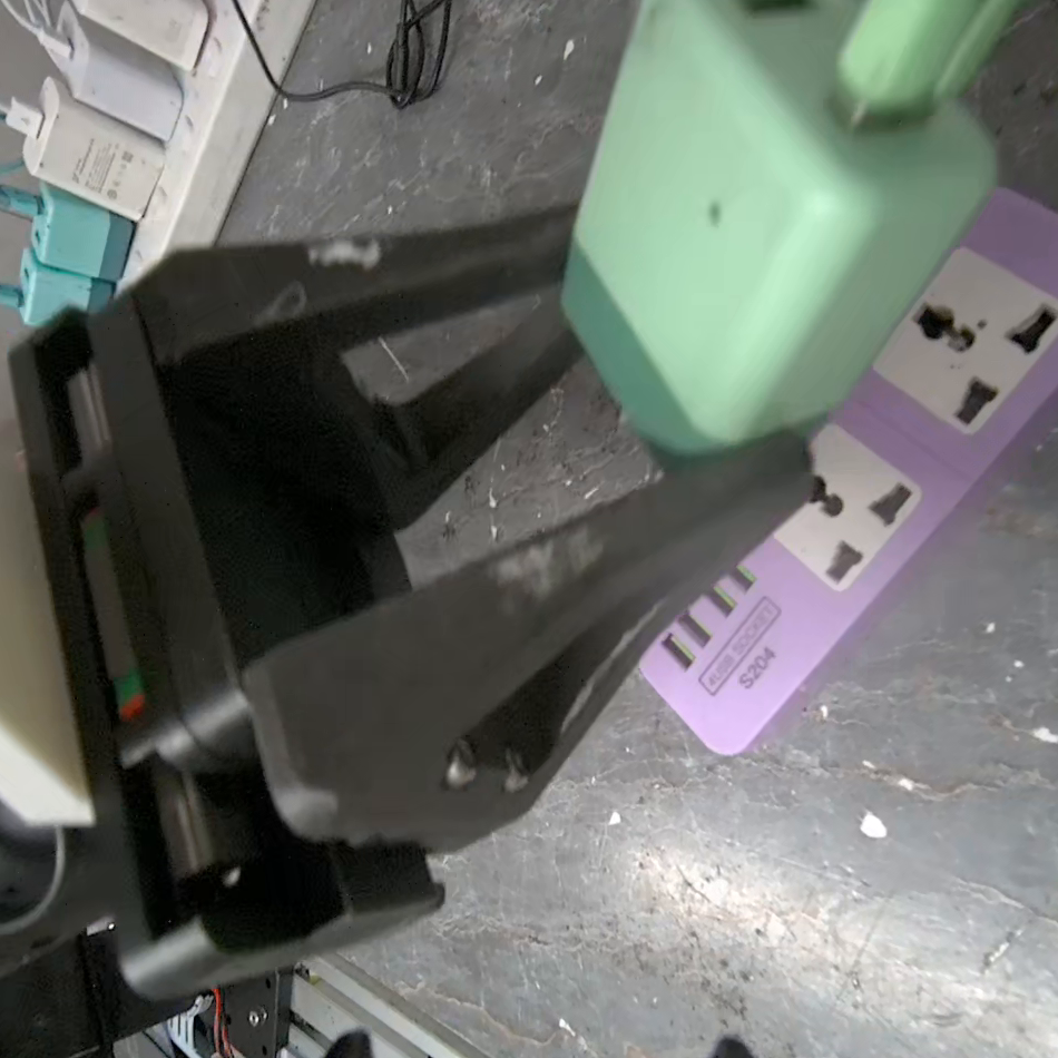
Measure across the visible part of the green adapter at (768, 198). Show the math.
Physical size ≈ 4.5 cm
Edges: (592, 169), (963, 232)
Apparent size = √((963 − 592)² + (232 − 169)²) = 376 px
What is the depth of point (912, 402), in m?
0.202
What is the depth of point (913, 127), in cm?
7.4
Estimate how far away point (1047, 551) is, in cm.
20.9
